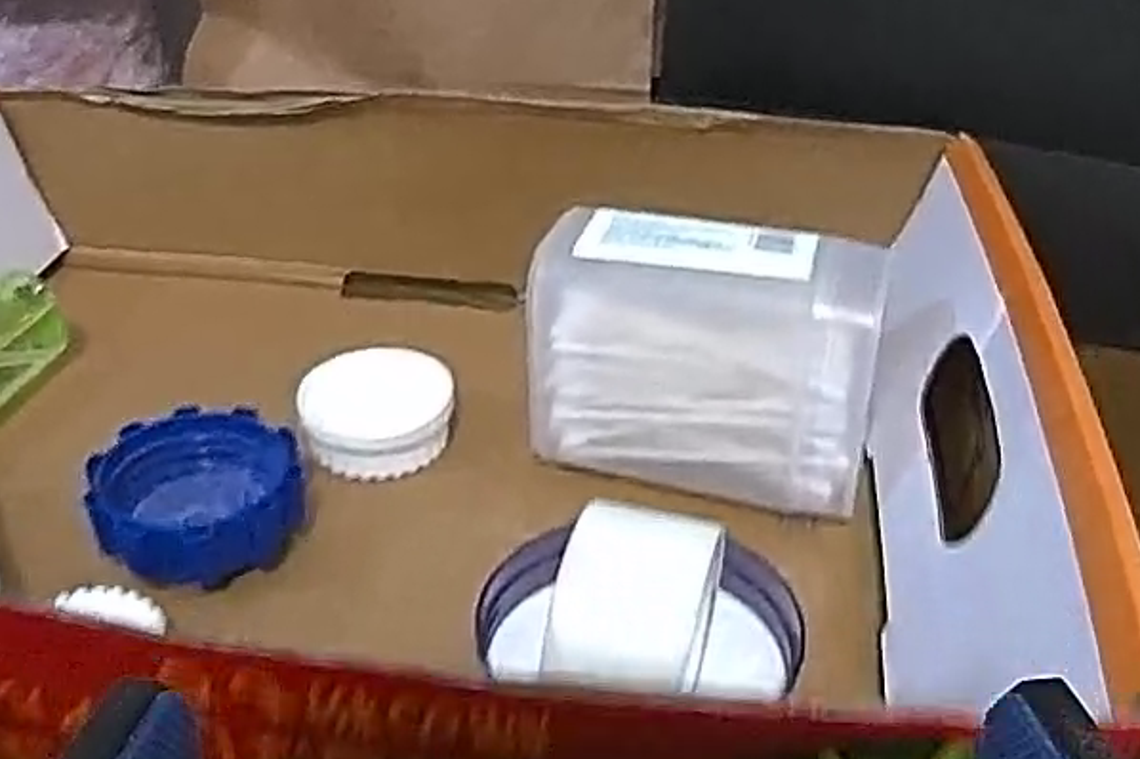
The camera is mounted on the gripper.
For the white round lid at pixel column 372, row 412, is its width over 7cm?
nope

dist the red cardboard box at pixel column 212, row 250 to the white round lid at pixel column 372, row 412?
That's roughly 12.7cm.

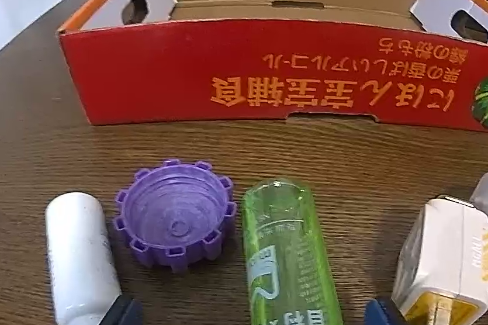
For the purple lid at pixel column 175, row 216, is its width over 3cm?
yep

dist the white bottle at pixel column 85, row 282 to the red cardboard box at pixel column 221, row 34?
That's roughly 13.5cm.

